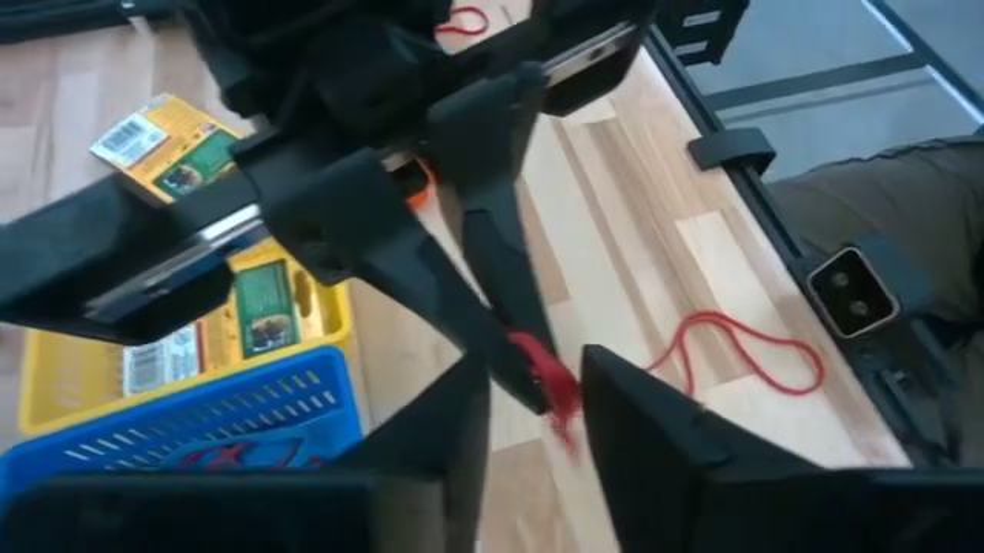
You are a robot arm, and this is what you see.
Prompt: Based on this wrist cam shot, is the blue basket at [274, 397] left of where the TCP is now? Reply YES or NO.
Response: YES

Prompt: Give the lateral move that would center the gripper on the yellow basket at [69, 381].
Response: left 22.5 centimetres

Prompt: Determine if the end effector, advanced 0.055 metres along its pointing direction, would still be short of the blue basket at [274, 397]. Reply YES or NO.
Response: YES

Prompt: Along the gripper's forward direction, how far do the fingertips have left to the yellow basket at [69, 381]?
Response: approx. 11.9 centimetres

